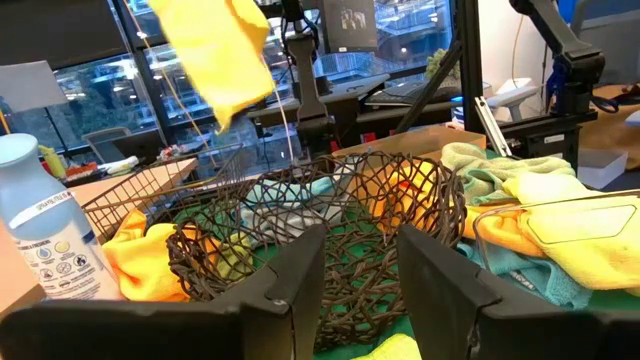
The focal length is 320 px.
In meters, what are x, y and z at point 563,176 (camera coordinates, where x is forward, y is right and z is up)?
(0.379, 0.284, 0.008)

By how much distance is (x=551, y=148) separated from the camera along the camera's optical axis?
0.75m

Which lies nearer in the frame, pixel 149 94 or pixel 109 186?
pixel 109 186

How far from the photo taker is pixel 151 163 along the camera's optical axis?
2.15m

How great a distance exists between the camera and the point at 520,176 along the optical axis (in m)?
0.39

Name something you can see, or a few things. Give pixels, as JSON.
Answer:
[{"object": "square wire basket", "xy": [151, 195]}]

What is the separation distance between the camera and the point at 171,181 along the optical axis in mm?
1058

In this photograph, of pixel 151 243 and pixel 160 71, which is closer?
pixel 151 243

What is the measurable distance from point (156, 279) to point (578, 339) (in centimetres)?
41.2

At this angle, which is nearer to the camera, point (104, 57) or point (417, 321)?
point (417, 321)

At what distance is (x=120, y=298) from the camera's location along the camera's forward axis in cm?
36.5

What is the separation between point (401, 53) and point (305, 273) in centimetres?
372.9

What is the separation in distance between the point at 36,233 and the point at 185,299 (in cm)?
16.3

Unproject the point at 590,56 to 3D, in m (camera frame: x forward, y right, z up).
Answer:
(0.683, 0.571, 0.270)

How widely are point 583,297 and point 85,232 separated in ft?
1.61

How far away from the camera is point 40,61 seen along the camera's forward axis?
299.9 cm

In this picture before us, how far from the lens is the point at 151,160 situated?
220.4 cm

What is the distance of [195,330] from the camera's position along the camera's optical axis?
36 millimetres
